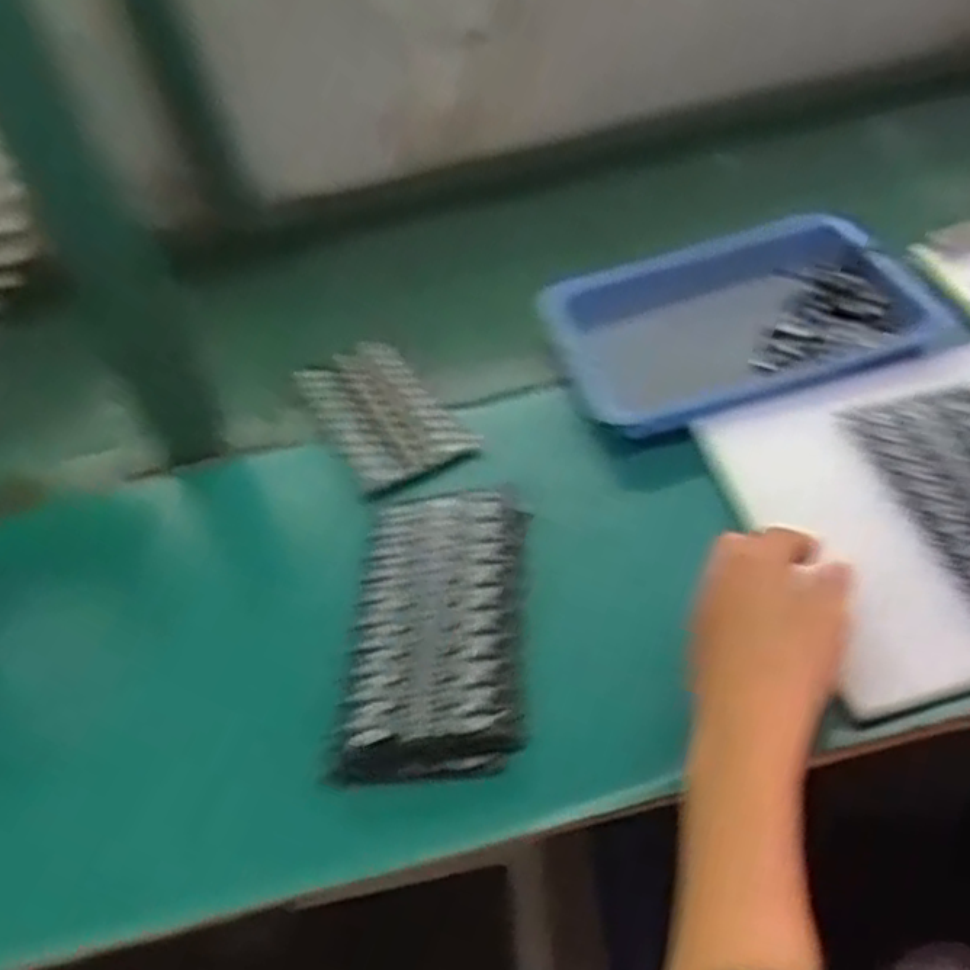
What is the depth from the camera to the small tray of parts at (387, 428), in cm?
67.6
